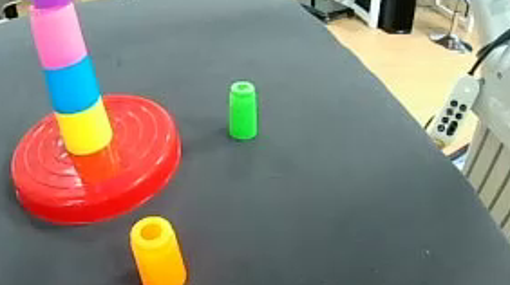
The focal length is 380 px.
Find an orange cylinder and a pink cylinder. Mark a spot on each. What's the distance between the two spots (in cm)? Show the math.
Orange cylinder: pixel (160, 264), depth ≈ 23.6 cm
Pink cylinder: pixel (56, 29), depth ≈ 26.9 cm
Difference across the image ≈ 19.1 cm
Depth difference = 26.9 − 23.6 = 3.3 cm
Straight-line distance = √(difference across the image² + depth difference²) = √(19.1² + 3.3²) = 19.4 cm
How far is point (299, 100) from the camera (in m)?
0.429
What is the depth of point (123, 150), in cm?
34.6
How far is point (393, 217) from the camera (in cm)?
28.8
